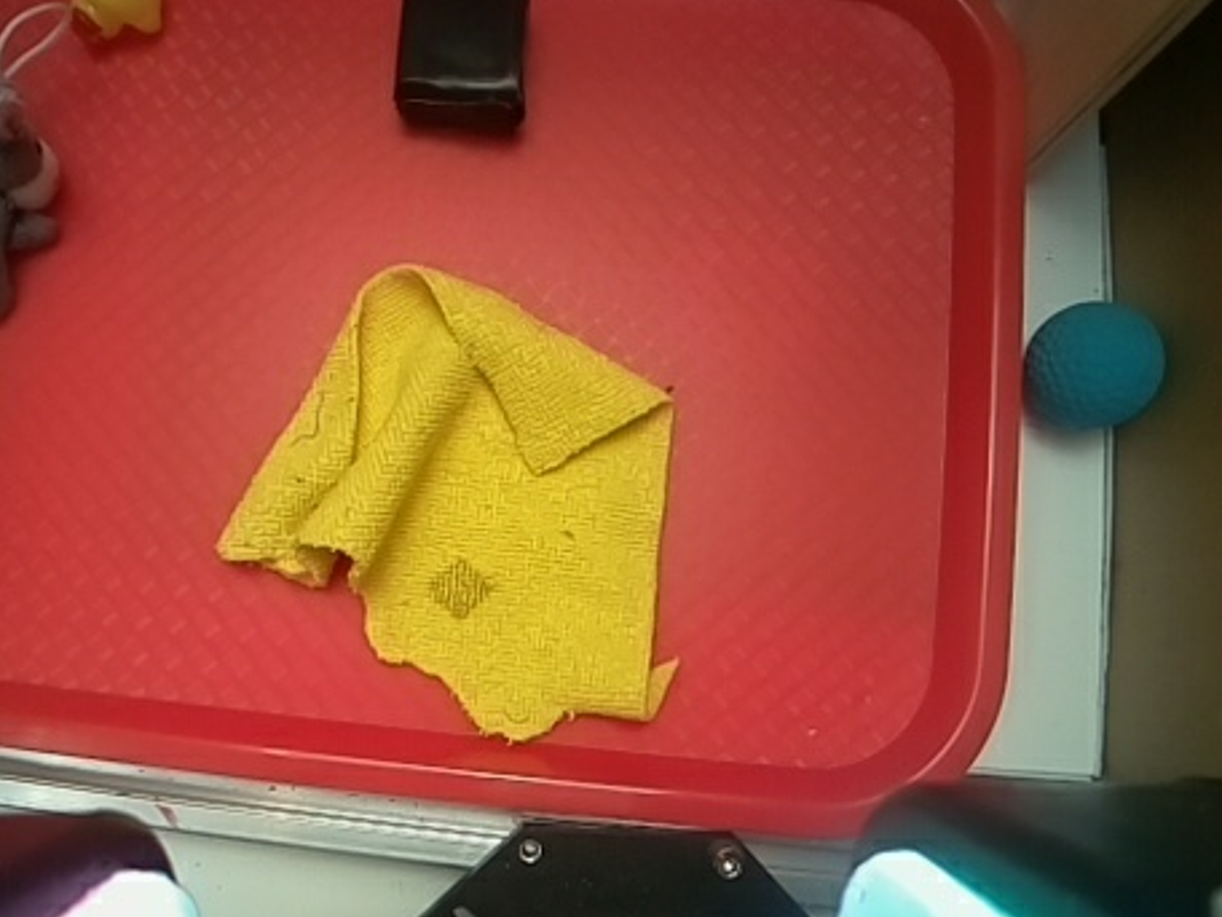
Question: The black block — depth (centimeters)? Return JSON.
Answer: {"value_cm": 29.0}

Question: how wide the yellow woven cloth is (centimeters)? Return JSON.
Answer: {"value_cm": 13.5}

Question: If I'm looking through this camera, how far away is the yellow woven cloth (centimeters)? Return JSON.
Answer: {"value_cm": 29.5}

Question: What is the depth value of the red tray (centimeters)? Return JSON.
Answer: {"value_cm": 29.3}

Question: Estimate the blue ball's real width, not how big it looks in the image. Answer in centimeters. Return JSON.
Answer: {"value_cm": 4.4}

